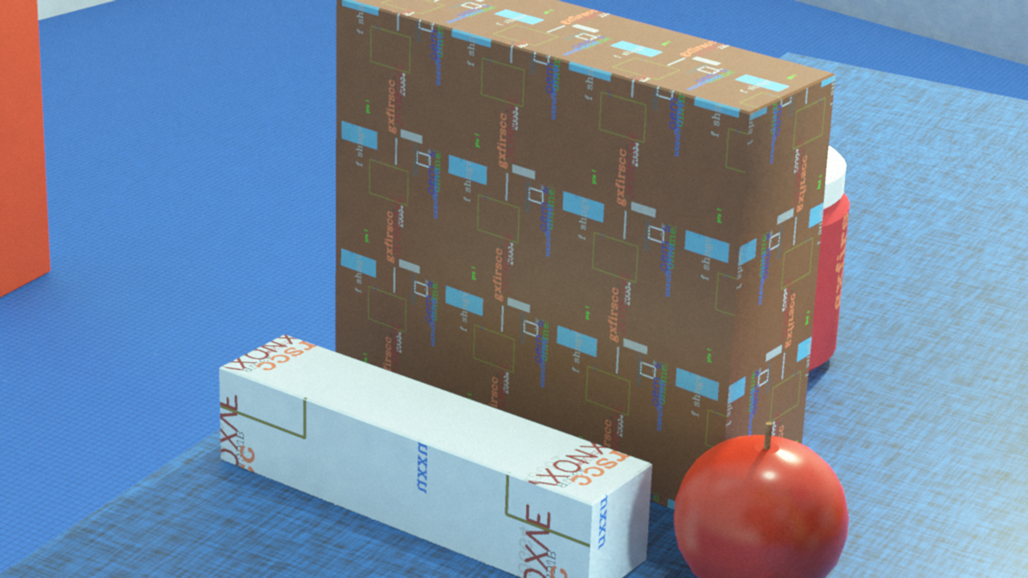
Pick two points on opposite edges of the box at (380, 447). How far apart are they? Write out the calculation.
True size ≈ 18.8 cm
Edge pixels: (220, 391), (646, 541)
Size in the image = √((646 − 220)² + (541 − 391)²) = 452 px
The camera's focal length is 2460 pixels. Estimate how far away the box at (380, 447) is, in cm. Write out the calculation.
Distance = focal length × true size ÷ size in the image = 2460 × 18.8 ÷ 452 = 102.3 cm
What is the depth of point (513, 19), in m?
0.997
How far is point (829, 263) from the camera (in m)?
1.083
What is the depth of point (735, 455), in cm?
90.9
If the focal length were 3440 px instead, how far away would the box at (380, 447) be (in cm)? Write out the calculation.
Distance = focal length × true size ÷ size in the image = 3440 × 18.8 ÷ 452 = 143.1 cm
